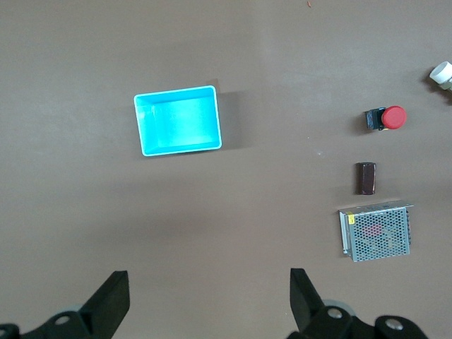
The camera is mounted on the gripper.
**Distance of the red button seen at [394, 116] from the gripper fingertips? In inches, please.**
17.3 inches in a straight line.

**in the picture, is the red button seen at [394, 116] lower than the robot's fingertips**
No.

